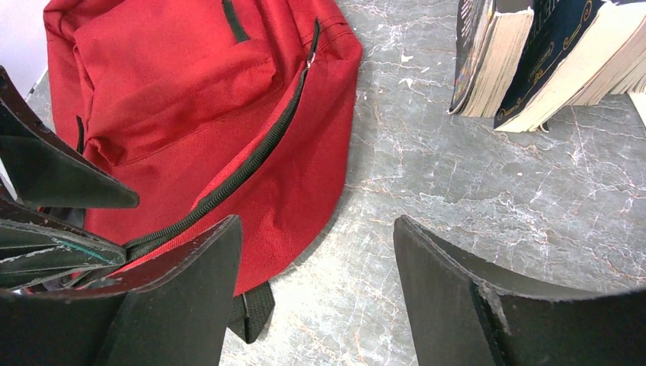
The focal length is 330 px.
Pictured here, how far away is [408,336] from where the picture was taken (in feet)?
0.850

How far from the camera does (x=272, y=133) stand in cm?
23.8

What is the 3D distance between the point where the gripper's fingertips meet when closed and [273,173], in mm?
113

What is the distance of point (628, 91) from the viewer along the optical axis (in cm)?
24.1

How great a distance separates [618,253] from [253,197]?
26.1cm

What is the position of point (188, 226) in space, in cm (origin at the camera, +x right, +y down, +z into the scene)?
(-8.7, 2.7, 21.4)

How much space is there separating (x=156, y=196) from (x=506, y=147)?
339mm

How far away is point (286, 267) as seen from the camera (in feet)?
1.003

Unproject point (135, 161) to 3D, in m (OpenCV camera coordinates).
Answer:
(-0.210, -0.026, 0.370)

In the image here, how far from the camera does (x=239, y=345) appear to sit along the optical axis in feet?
1.004

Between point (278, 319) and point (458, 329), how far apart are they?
0.808ft

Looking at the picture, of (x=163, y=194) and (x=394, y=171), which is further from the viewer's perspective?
(x=163, y=194)

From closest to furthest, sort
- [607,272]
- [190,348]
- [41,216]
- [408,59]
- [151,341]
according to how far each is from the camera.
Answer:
[151,341]
[190,348]
[41,216]
[607,272]
[408,59]

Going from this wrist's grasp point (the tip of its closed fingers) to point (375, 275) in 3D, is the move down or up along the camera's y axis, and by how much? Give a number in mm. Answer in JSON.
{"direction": "down", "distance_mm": 60}

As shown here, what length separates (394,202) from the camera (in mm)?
284

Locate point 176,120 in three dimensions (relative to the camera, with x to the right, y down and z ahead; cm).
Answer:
(-15.0, -6.5, 33.9)

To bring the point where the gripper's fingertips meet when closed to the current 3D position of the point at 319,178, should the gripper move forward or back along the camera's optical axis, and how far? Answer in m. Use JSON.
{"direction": "forward", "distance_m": 0.136}

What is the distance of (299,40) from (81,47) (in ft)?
0.834

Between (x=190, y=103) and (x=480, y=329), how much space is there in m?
0.326

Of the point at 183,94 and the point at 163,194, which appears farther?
the point at 163,194

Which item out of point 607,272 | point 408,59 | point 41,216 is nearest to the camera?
point 41,216

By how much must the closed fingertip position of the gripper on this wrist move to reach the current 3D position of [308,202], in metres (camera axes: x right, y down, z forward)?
(-0.010, -0.001, 0.131)

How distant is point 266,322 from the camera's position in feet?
0.987

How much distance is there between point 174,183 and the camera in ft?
1.136

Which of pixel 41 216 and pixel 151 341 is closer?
pixel 151 341

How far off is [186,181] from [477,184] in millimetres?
277

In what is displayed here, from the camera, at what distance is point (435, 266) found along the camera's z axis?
0.095 metres
